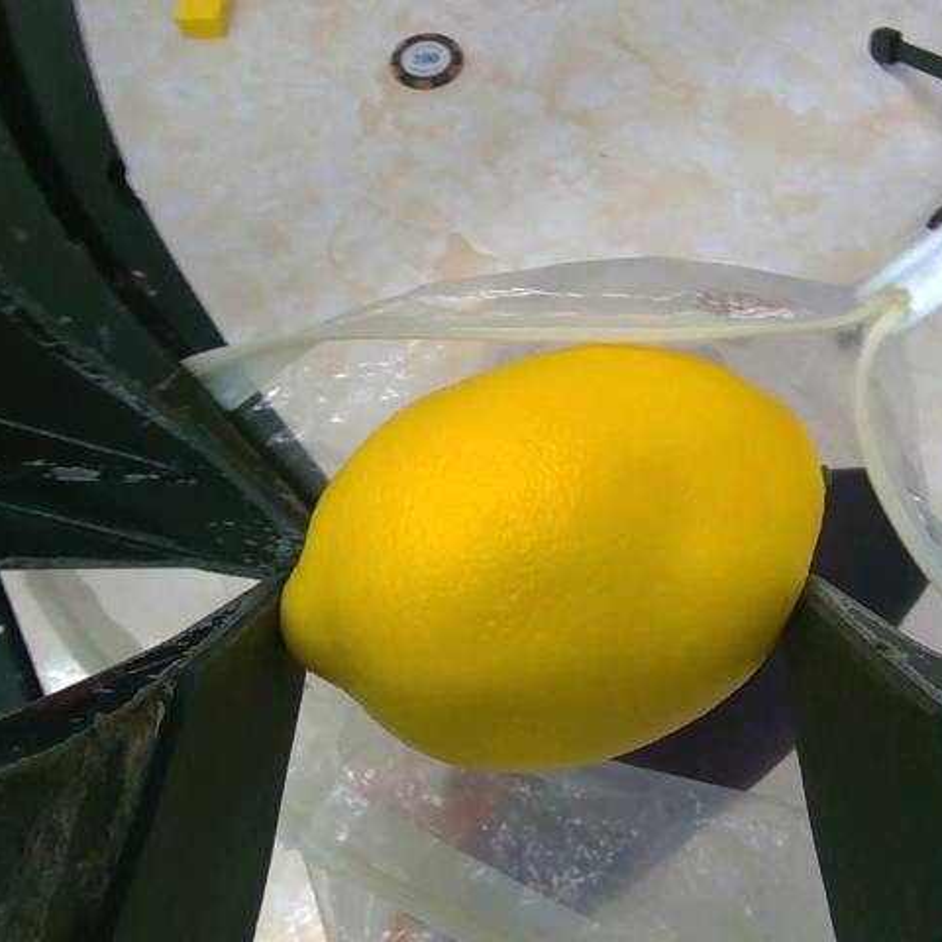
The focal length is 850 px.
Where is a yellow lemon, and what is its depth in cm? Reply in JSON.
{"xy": [554, 550], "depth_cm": 11.3}
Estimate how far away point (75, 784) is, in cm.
7.2
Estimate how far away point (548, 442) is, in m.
0.116
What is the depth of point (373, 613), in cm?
11.4
